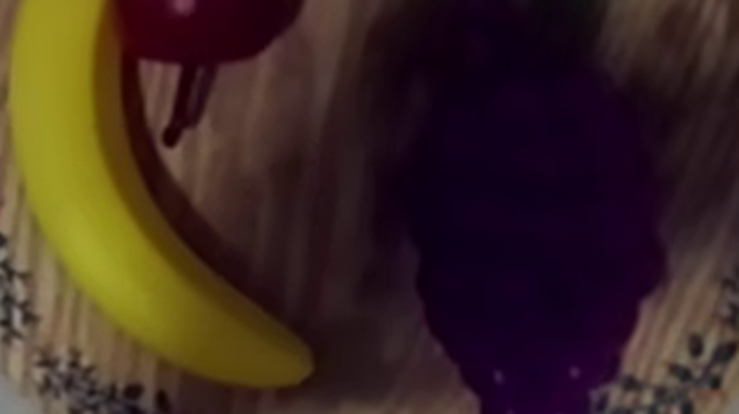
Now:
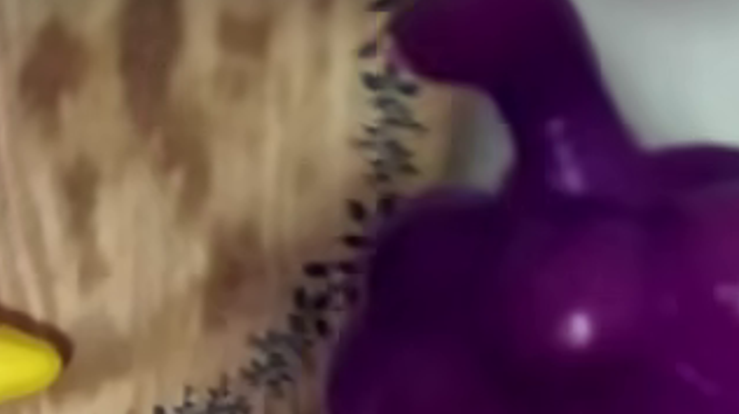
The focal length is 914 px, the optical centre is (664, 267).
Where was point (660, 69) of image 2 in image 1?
out of view
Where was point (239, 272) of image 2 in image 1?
hidden
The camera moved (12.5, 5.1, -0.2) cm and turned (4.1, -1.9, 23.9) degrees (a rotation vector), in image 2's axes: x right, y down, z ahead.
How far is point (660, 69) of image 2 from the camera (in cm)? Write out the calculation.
In image 1: out of view, so can't triangulate
Depth: about 30.0 cm
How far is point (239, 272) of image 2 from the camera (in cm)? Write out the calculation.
In image 1: hidden, so can't triangulate
Depth: about 26.4 cm
